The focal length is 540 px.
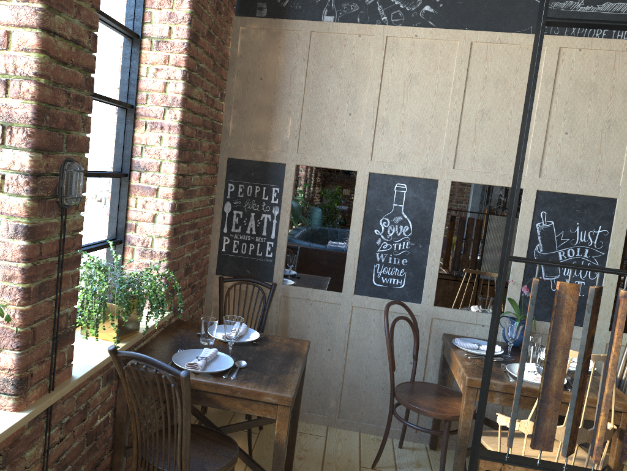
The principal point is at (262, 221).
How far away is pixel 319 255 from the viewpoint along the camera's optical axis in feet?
11.2

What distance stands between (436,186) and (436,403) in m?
1.24

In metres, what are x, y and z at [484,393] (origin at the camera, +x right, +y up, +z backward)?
(0.65, -0.50, -1.58)

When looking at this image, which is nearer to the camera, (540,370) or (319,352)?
(540,370)

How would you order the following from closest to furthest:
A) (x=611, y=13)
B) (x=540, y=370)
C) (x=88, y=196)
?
1. (x=88, y=196)
2. (x=540, y=370)
3. (x=611, y=13)

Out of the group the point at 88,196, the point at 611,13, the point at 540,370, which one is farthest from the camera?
the point at 611,13

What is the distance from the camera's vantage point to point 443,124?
10.6 ft

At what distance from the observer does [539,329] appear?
3205 mm

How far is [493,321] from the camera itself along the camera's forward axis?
1579mm

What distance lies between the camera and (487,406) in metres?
3.30

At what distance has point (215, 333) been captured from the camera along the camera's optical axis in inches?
110

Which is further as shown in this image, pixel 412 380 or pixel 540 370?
pixel 412 380

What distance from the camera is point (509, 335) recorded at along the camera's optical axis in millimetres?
2898

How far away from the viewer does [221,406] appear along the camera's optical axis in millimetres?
2197

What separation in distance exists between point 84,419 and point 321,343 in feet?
5.79

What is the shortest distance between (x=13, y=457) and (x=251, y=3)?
280 cm

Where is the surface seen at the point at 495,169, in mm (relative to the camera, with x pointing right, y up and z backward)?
(1374, 307, -3187)

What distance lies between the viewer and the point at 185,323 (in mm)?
2927

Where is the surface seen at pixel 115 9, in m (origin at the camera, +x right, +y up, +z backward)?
(-0.67, 0.97, -2.47)

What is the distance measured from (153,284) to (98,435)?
2.22 ft

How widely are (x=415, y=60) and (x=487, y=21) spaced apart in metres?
0.45

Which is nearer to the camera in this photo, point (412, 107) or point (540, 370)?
point (540, 370)

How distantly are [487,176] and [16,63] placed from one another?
2.64m
